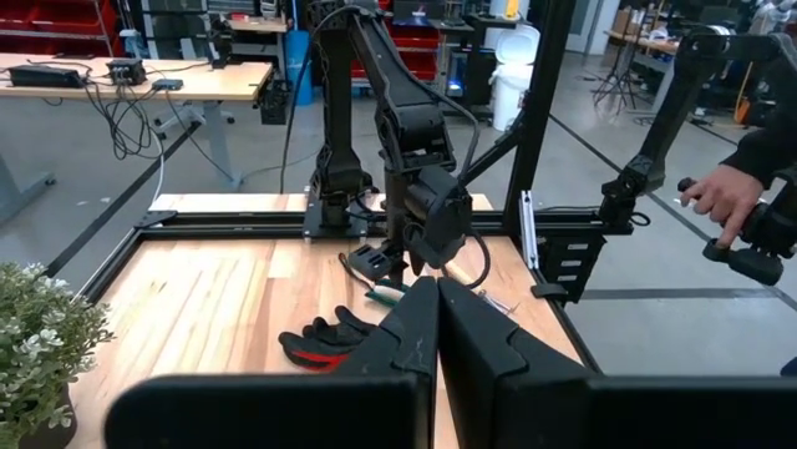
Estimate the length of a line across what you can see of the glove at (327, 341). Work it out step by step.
Actual size ≈ 11.0 cm
Opposite edges: (290, 359), (367, 323)
Size in the image = √((367 − 290)² + (359 − 323)²) = 85 px
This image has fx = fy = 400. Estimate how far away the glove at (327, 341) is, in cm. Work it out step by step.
Depth = focal length × actual size ÷ size in the image = 400 × 11.0 ÷ 85 = 51.8 cm
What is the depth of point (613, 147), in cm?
390.4
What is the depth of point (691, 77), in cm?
64.9
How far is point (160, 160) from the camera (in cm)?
302.8
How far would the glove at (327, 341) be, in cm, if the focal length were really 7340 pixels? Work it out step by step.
Depth = focal length × actual size ÷ size in the image = 7340 × 11.0 ÷ 85 = 949.9 cm
